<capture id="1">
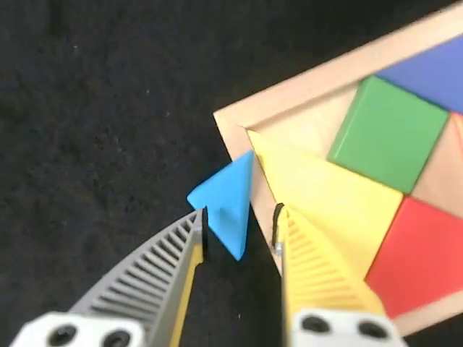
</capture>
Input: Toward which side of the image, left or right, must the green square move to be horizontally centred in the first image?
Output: left
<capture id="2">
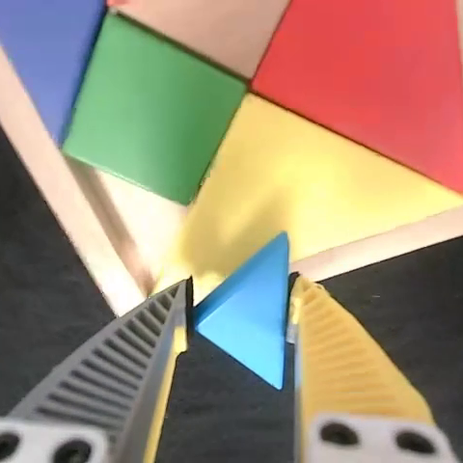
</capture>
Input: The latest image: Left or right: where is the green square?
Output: left
